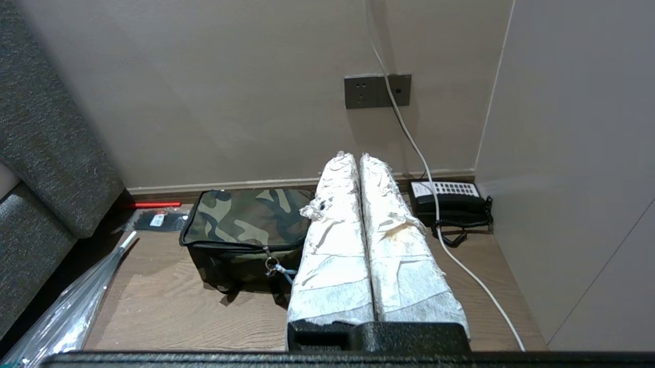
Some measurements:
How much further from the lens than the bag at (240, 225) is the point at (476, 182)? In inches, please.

9.1 in

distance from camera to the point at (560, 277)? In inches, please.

25.1 in

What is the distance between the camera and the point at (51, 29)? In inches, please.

30.7 in

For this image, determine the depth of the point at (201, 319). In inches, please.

31.9 in

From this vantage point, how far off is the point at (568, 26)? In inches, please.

22.7 in

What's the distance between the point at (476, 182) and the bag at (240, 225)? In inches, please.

28.3 in

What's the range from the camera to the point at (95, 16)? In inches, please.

30.0 in

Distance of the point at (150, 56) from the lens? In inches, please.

32.3 in

